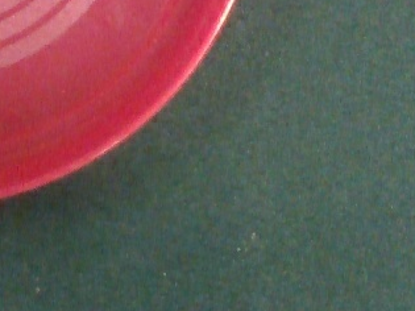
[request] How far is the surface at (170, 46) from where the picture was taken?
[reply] Estimated at 0.219 metres.
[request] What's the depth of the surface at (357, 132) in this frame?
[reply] Close to 0.231 metres.
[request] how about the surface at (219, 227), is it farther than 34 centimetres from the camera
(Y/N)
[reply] N
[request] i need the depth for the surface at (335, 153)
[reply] 0.231 metres or so.
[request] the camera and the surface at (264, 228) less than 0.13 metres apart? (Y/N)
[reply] N
